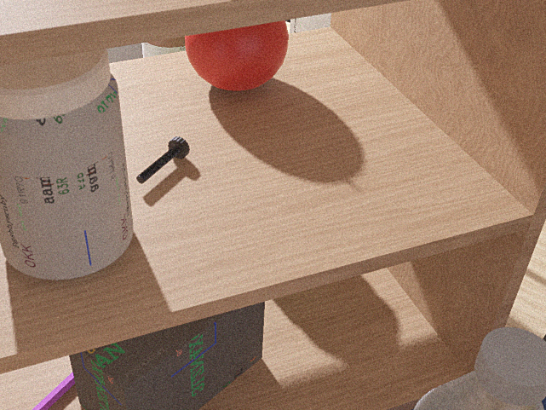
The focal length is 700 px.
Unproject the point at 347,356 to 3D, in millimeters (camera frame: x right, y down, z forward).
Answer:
(56, 114, 535)

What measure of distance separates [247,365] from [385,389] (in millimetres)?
101

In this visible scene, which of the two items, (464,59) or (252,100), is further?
(252,100)

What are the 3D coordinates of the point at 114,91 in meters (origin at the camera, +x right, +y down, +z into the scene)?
(-0.075, -0.054, 0.328)

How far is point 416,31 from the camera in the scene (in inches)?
19.36

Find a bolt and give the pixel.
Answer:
(173, 152)

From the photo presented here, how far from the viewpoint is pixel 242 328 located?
0.483m

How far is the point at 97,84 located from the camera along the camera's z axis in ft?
1.018

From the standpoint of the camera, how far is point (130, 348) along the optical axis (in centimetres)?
43.3

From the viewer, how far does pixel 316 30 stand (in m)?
0.603

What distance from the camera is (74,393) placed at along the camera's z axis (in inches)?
19.56

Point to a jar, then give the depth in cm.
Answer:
[53, 162], 31.1 cm

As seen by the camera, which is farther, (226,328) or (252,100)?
(252,100)

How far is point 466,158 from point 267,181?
0.133m

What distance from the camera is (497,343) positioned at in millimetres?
296

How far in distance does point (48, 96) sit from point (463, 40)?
0.883 feet

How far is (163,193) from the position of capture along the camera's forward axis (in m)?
0.424

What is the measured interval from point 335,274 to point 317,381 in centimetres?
16.1
